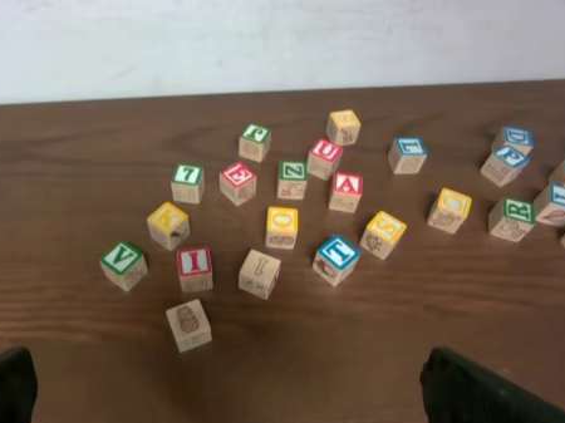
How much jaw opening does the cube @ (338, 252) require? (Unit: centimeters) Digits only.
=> 3.4
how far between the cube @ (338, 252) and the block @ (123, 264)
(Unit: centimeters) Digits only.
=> 19.9
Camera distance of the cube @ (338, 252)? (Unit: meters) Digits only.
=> 0.381
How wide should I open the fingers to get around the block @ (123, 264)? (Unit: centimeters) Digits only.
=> 4.2
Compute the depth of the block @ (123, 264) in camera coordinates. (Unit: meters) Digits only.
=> 0.375
